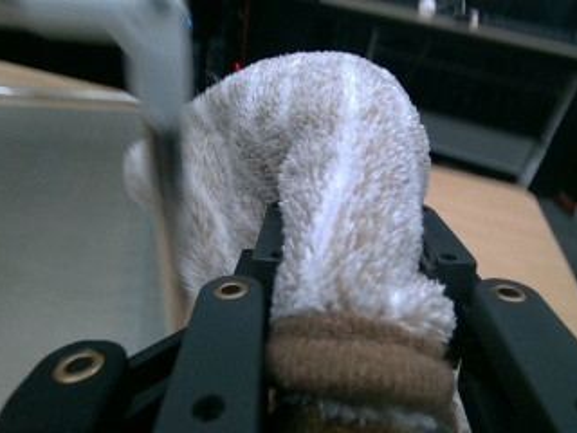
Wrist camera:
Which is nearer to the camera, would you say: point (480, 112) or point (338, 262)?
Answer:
Point (338, 262).
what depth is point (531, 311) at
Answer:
65 mm.
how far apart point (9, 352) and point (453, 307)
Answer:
241 mm.
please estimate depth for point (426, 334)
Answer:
67 mm.
